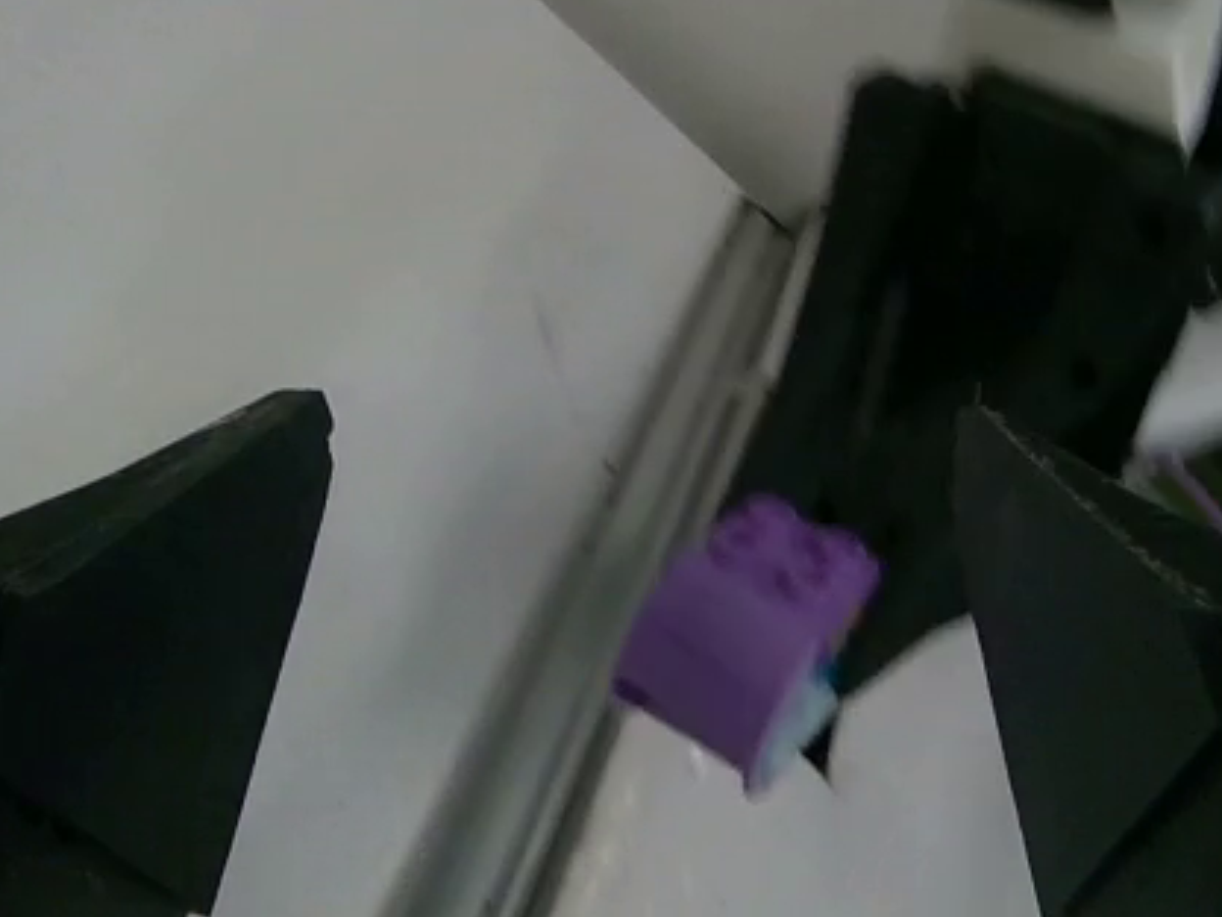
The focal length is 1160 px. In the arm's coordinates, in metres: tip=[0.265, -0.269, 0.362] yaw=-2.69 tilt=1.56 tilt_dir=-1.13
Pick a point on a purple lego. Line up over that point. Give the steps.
Purple lego: pixel (744, 633)
Where the gripper would land: (2, 889)
Offset right in the picture ≈ 0.061 m
Offset up in the picture ≈ 0.004 m
Picture right, in the arm's axes = (cos(yaw), sin(yaw)) = (cos(-2.69), sin(-2.69)) = (-0.900, -0.436)
Picture up, in the arm's axes = (-sin(yaw), cos(yaw)) = (0.436, -0.900)
Move = offset right × picture right + offset up × picture up = 0.061 × (-0.900, -0.436) + 0.004 × (0.436, -0.900) = (-0.053, -0.030) m
New position = tip + move = (0.265, -0.269) + (-0.053, -0.030) = (0.212, -0.299) m
Distance to move = √((-0.053)² + (-0.030)²) = 0.061 m
Lined up before moving (within 0.02 m)? 0.061 ≥ 0.02, so no
